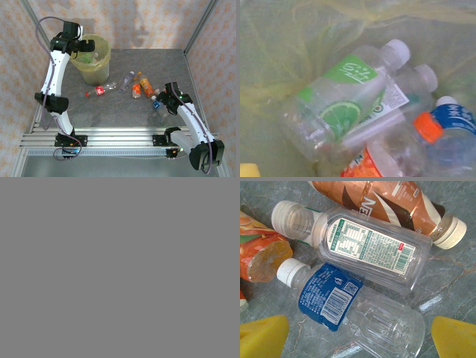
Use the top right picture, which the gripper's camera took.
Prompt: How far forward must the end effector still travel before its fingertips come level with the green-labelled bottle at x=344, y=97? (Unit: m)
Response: Close to 0.154 meters.

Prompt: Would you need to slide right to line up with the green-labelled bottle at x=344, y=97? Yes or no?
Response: No.

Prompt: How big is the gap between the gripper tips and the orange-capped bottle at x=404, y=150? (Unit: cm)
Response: Approximately 20.4 centimeters.

